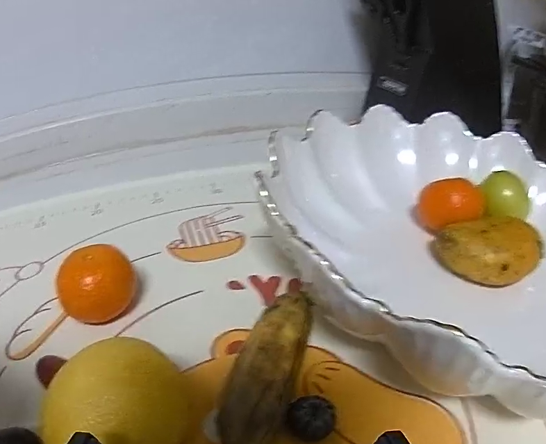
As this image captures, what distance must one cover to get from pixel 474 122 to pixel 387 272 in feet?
0.95

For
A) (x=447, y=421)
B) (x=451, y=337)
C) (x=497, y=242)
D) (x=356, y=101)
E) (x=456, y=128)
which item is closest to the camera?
(x=451, y=337)

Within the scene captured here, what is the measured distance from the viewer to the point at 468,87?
1.368ft

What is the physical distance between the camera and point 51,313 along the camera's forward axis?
0.23 meters

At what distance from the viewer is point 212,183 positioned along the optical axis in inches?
14.33

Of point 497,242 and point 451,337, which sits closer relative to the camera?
point 451,337

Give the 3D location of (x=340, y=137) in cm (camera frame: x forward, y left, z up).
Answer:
(32.0, -5.1, 6.5)

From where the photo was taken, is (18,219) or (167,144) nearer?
(18,219)

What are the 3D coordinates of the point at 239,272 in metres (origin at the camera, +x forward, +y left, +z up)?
(0.264, 0.021, -0.031)

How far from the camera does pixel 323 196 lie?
293 mm

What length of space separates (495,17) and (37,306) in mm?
496

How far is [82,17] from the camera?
0.36 meters

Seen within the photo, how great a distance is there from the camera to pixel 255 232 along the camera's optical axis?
30.3 centimetres

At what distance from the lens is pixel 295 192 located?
267 mm

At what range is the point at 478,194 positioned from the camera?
0.906 ft

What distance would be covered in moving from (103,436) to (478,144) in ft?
1.15

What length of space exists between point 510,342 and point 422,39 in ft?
0.99
